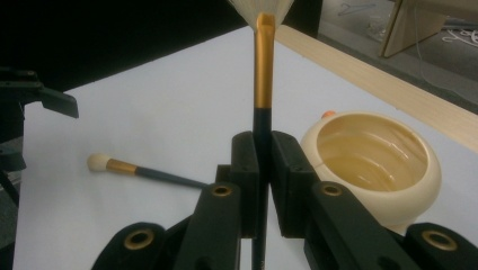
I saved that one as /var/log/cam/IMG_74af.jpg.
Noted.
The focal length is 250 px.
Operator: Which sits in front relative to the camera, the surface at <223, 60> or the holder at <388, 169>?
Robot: holder at <388, 169>
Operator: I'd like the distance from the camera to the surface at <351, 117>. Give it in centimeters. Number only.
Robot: 21.8
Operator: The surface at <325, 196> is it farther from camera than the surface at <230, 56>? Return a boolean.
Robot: False
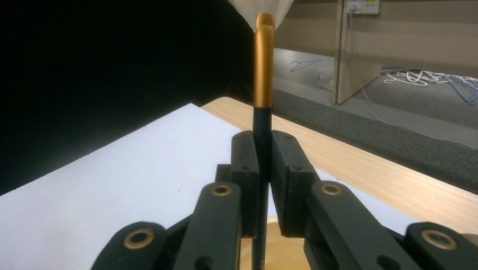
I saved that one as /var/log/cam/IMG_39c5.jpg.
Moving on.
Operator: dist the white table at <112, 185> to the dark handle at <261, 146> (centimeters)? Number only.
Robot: 38.0
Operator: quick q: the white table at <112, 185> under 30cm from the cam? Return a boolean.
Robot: False
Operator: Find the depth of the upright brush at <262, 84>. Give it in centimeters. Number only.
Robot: 8.3
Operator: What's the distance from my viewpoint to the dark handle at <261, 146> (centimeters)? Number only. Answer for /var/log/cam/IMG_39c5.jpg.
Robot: 9.0
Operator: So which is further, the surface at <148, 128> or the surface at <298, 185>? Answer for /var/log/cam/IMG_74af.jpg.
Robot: surface at <148, 128>
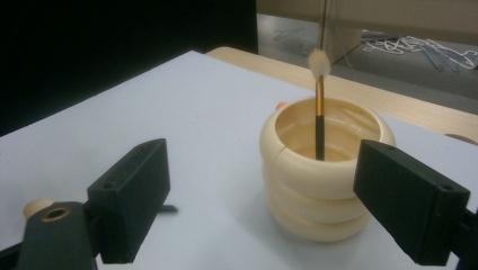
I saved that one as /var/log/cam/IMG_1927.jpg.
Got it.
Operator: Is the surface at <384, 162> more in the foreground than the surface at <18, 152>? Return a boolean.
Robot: True
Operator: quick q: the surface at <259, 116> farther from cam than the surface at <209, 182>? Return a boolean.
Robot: True
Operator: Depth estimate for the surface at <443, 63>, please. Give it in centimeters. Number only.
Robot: 164.0
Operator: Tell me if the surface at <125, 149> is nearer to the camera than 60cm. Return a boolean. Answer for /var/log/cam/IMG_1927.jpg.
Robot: True
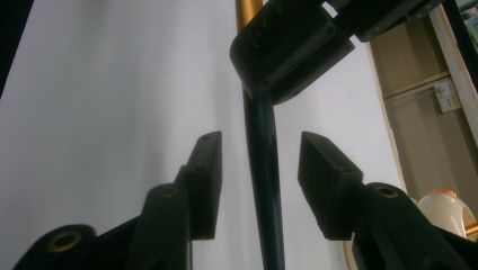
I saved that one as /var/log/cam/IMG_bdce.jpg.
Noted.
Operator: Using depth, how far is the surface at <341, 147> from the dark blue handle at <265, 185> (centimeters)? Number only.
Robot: 25.6
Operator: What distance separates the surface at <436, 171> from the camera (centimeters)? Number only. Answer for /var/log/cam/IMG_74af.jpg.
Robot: 17.0
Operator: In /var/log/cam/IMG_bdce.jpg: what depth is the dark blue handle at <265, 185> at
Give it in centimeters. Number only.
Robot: 10.3
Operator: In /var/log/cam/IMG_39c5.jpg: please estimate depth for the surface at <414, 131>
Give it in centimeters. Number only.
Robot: 131.7
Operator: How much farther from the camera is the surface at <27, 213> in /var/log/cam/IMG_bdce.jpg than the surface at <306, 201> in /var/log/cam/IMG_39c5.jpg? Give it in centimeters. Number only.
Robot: 3.5
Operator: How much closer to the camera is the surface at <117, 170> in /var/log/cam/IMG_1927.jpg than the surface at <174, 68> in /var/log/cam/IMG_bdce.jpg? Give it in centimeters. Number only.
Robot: 10.7
